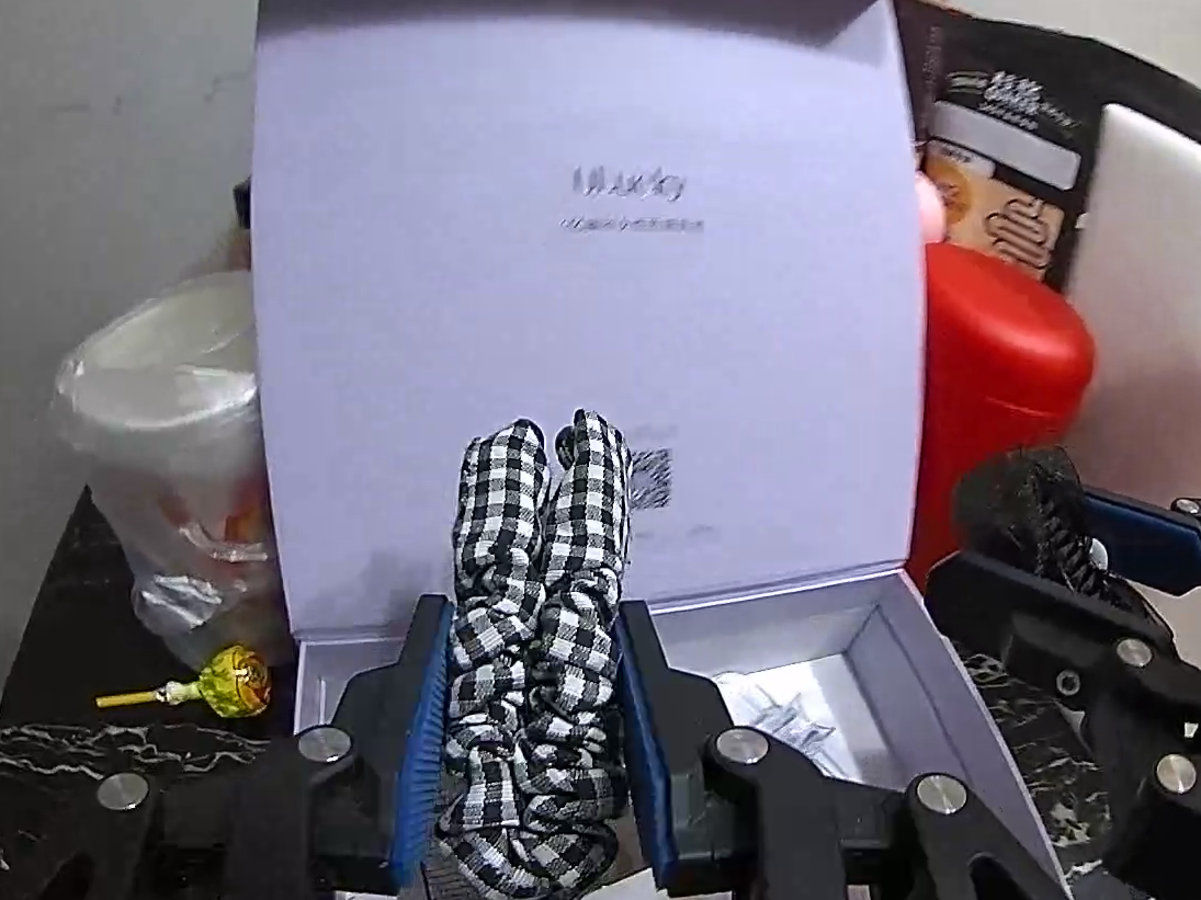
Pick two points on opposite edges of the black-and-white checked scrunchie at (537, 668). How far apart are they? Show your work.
True size ~ 2.8 cm
Edges: (446, 651), (617, 667)
Size in pixels = sqrt((617 - 446)**2 + (667 - 651)**2) = 172 px
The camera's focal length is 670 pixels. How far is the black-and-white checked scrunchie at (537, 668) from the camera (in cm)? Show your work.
Depth = focal length * true size / size in pixels = 670 * 2.8 / 172 = 10.9 cm
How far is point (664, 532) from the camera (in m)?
0.208
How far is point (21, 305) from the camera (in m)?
0.348
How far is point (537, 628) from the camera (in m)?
0.109
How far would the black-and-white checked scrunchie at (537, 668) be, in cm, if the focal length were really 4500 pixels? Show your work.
Depth = focal length * true size / size in pixels = 4500 * 2.8 / 172 = 73.3 cm
